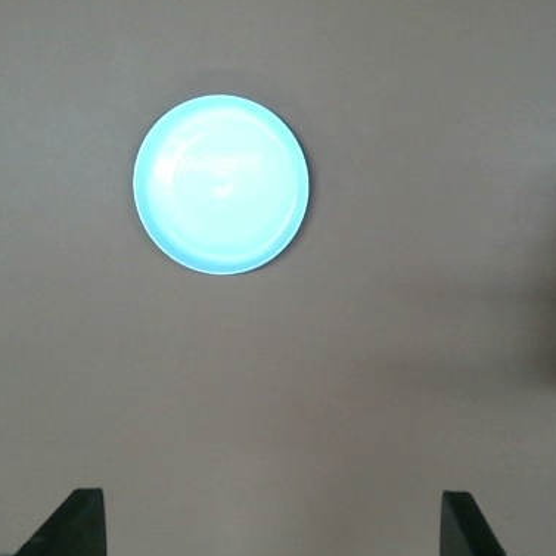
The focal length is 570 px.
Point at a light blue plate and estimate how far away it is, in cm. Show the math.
Location: (220, 168)
Opposite edges: (220, 95), (220, 273)
Apparent span = 273 - 95 = 178 px
True span: about 18.5 cm
Depth = focal length * true span / apparent span = 570 * 18.5 / 178 = 59.2 cm
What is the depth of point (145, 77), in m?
0.60
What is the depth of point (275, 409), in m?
0.66
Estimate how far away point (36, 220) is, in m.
0.63
